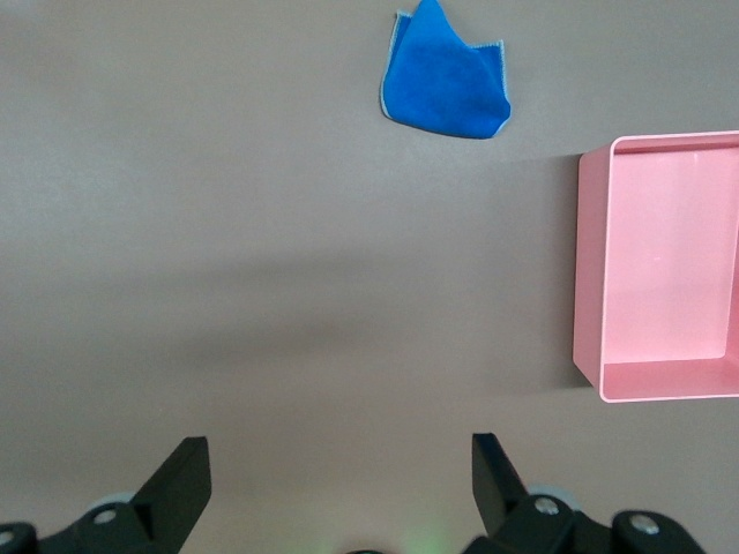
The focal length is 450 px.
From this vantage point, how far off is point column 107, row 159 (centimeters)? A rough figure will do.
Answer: Approx. 61 centimeters
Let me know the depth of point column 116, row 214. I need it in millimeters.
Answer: Approx. 625 millimeters
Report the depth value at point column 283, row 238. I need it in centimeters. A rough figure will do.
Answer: Approx. 63 centimeters
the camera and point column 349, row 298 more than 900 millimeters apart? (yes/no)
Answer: No
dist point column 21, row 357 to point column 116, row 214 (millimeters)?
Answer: Approx. 275 millimeters
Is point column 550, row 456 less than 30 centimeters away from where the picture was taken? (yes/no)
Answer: No
